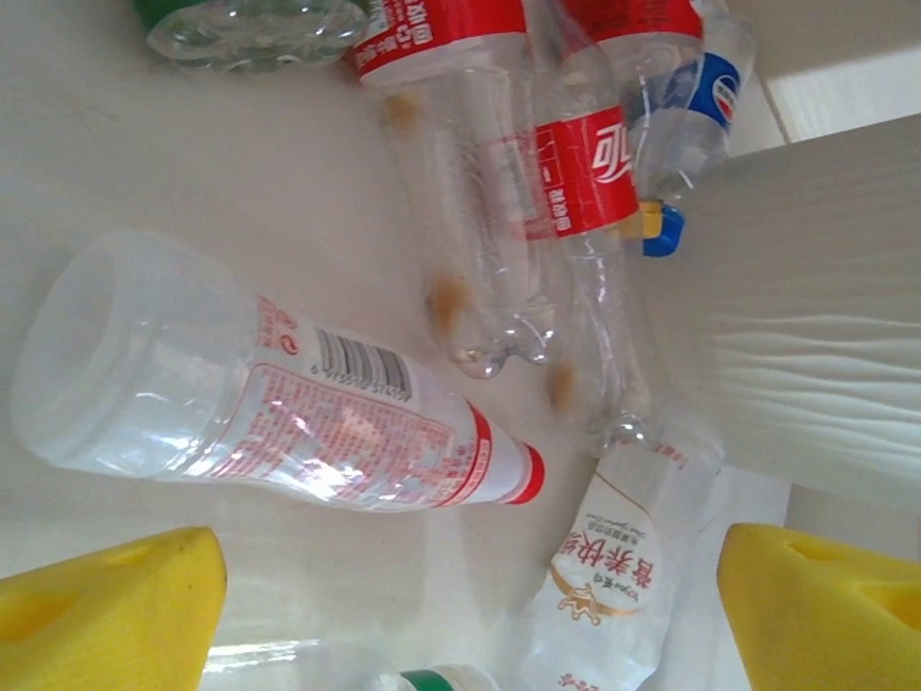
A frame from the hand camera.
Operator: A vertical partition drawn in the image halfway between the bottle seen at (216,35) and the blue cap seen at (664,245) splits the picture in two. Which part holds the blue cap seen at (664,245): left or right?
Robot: Right
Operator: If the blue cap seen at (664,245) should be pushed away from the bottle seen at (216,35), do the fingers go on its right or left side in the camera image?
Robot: Left
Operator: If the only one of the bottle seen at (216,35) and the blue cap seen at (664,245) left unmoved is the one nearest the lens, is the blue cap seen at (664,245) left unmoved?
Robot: No
